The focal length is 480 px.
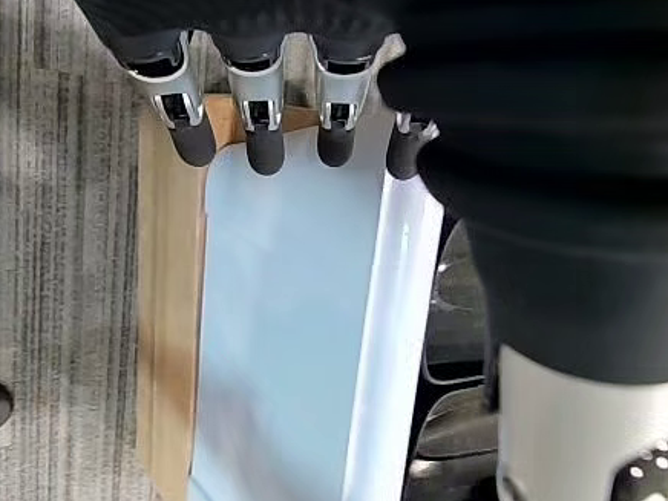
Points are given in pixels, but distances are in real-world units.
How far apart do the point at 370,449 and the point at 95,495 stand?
0.58 m

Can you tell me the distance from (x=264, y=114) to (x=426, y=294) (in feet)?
0.37

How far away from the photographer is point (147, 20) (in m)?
0.08

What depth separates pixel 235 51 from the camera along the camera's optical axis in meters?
0.13

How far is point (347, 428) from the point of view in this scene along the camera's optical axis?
0.804 ft

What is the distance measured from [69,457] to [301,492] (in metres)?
0.43

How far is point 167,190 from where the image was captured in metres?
0.53

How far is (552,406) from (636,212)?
3.0cm

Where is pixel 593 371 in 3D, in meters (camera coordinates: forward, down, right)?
(0.062, 0.015, 0.032)

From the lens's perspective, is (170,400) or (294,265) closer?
(294,265)

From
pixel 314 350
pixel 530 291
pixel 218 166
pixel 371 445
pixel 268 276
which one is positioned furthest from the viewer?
pixel 218 166

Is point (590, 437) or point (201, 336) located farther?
point (201, 336)

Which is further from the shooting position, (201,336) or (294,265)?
(201,336)

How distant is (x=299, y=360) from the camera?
13.62 inches

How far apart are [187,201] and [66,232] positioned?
0.19m

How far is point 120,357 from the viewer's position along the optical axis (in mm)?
620

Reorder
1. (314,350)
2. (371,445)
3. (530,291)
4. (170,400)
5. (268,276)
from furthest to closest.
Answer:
1. (170,400)
2. (268,276)
3. (314,350)
4. (371,445)
5. (530,291)

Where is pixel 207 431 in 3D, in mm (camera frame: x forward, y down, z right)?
(469, 183, -128)

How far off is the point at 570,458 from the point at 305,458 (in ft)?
0.97

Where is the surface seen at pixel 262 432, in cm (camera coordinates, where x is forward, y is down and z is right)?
(38.3, 14.9, -5.8)

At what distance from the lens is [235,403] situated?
0.42 m

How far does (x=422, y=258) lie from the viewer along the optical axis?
0.22m

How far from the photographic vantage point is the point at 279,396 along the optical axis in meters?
0.37
